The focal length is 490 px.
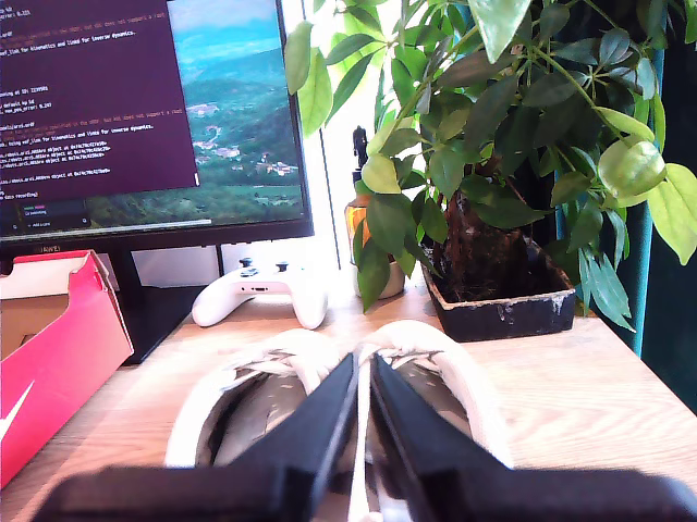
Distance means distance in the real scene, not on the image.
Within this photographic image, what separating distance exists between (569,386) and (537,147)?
0.654 feet

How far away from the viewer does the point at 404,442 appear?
0.281ft

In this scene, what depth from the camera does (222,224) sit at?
18.84 inches

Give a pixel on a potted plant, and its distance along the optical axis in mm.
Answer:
[490,163], 449 mm

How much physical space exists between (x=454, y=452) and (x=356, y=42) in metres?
0.441

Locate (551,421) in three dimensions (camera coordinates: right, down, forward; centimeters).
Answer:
(14.0, 11.5, 35.5)

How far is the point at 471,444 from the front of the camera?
0.085m

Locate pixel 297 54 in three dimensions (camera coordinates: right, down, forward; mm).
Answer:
(-49, -178, 427)

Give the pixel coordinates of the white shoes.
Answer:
[313, 371]

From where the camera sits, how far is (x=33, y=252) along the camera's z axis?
1.678 feet

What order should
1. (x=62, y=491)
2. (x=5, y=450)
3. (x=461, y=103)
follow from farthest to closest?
(x=461, y=103)
(x=5, y=450)
(x=62, y=491)

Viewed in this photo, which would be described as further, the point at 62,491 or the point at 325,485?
the point at 325,485

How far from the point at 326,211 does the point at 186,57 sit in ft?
0.632

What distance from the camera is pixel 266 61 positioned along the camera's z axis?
1.431 feet

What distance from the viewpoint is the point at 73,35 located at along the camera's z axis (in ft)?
1.486

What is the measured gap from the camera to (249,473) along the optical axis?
2.24 inches

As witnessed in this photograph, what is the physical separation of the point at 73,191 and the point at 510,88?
1.364 feet

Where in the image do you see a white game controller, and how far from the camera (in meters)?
[263,283], 0.519 meters

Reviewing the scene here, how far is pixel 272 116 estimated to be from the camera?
0.448 metres

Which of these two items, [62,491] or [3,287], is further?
[3,287]
